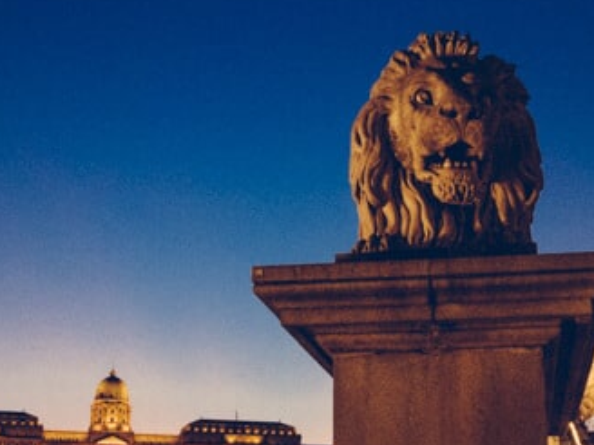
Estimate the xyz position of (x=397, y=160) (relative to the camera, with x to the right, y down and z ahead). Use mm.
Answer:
(384, -238, 3983)

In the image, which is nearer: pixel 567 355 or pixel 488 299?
pixel 488 299

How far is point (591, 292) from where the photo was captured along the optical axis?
11.7 feet

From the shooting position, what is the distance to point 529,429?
3.54 metres

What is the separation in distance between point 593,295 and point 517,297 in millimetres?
257

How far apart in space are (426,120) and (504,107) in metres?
0.32

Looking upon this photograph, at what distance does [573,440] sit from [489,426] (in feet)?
72.6

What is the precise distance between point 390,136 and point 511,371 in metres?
1.01

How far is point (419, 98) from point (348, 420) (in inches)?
48.7

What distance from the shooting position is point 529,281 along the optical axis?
3588 millimetres

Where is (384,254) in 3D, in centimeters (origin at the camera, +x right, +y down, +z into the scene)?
(32, 12, 384)

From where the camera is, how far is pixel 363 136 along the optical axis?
4.03 metres

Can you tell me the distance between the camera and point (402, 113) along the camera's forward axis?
157 inches

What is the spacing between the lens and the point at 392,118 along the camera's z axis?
13.2 feet

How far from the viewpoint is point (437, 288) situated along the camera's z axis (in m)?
3.63

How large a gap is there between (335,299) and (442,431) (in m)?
0.60

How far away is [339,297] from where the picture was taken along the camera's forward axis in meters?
3.72

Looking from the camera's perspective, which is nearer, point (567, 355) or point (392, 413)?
point (392, 413)

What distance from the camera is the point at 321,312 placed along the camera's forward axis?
3739mm

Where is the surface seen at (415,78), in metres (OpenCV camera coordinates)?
(0.45, -0.55, 3.99)
